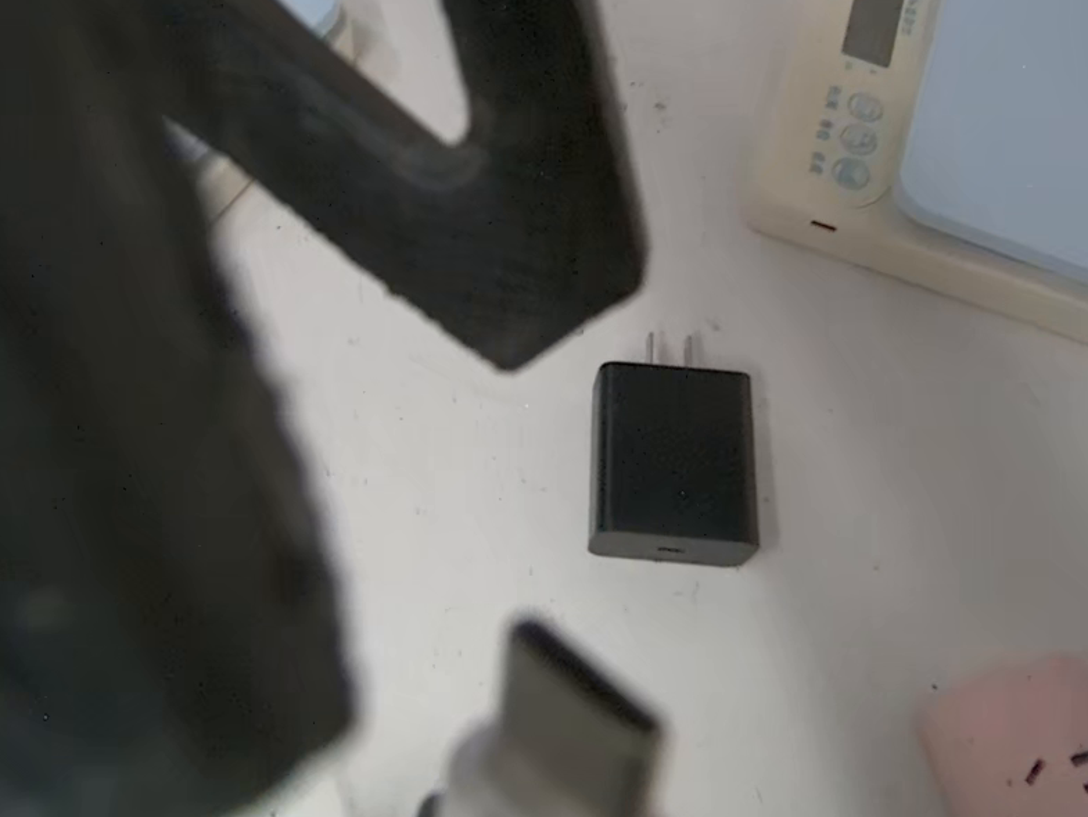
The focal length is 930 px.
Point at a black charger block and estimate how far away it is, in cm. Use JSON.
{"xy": [671, 415], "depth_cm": 27.8}
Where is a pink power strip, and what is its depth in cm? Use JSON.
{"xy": [1059, 814], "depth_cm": 23.6}
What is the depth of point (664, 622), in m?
0.280
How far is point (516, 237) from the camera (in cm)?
7.0
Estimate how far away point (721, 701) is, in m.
0.271
